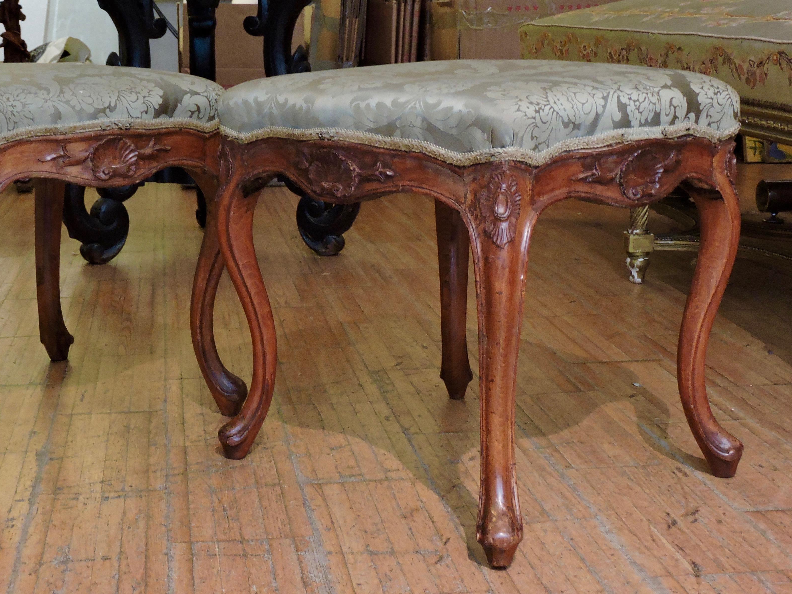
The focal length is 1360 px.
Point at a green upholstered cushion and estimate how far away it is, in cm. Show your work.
Location: (481, 106)
Opposite edges: (219, 110), (738, 106)
Size in pixels = √((738 − 219)² + (110 − 106)²) = 519 px
True size ≈ 55.1 cm
Distance = focal length × true size ÷ size in pixels = 1360 × 55.1 ÷ 519 = 144.4 cm
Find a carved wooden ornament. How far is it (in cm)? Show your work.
Location: (108, 157)
Opposite edges: (41, 161), (169, 149)
Size in pixels = √((169 − 41)² + (161 − 149)²) = 129 px
True size ≈ 15.3 cm
Distance = focal length × true size ÷ size in pixels = 1360 × 15.3 ÷ 129 = 161.3 cm
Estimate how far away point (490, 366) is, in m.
1.440
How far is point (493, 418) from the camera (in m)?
1.456
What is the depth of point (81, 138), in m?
1.605
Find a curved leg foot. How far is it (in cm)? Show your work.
Location: (499, 349)
Opposite edges: (496, 564), (503, 166)
Size in pixels = √((503 − 496)² + (564 − 166)²) = 398 px
True size ≈ 41.6 cm
Distance = focal length × true size ÷ size in pixels = 1360 × 41.6 ÷ 398 = 142.2 cm
